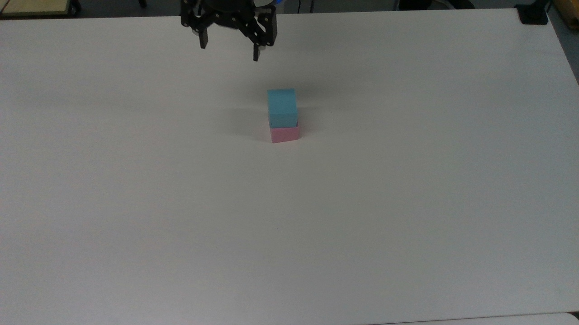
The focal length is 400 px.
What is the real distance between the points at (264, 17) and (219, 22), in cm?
7.7
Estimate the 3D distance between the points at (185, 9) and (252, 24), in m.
0.104
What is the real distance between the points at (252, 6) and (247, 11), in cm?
1.6
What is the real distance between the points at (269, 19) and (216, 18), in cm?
8.1
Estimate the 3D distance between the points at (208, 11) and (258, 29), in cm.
8.1
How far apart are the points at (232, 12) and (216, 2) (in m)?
0.046
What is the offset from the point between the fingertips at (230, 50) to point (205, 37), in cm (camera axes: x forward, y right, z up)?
-1.1, -4.0, 2.0
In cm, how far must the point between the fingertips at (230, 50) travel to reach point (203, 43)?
4.6
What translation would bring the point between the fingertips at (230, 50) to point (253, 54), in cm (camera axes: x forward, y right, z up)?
-1.9, 4.2, -1.2
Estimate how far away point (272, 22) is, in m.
0.620
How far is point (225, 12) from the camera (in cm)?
60.6
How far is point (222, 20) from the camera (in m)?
0.622
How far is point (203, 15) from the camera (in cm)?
64.0
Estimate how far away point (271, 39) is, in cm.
63.2
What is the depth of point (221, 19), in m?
0.621
